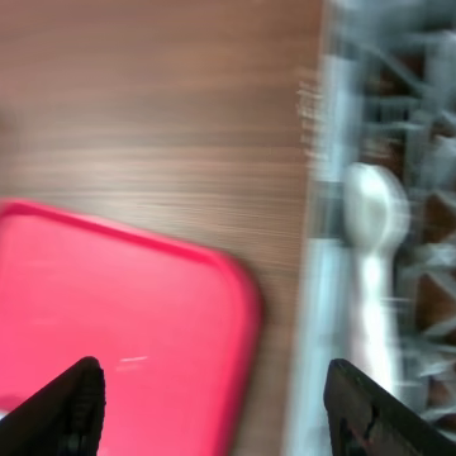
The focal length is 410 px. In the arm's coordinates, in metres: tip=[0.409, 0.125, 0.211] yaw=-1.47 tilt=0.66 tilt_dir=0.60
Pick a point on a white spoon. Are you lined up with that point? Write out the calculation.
White spoon: at (376, 207)
Spot straight below the gripper: (319, 317)
Error right in the picture ≈ 0.040 m
Error up in the picture ≈ 0.069 m
Picture right, in the arm's axes = (cos(yaw), sin(yaw)) = (cos(-1.47), sin(-1.47)) = (0.101, -0.995)
Picture up, in the arm's axes = (-sin(yaw), cos(yaw)) = (0.995, 0.101)
Move = error right · picture right + error up · picture up = 0.040 · (0.101, -0.995) + 0.069 · (0.995, 0.101) = (0.073, -0.033) m
Target = tip + move = (0.409, 0.125) + (0.073, -0.033) = (0.482, 0.092) m
Distance to move = √(0.073² + (-0.033)²) = 0.080 m
Lined up (within 0.02 m)? 0.080 ≥ 0.02, so no
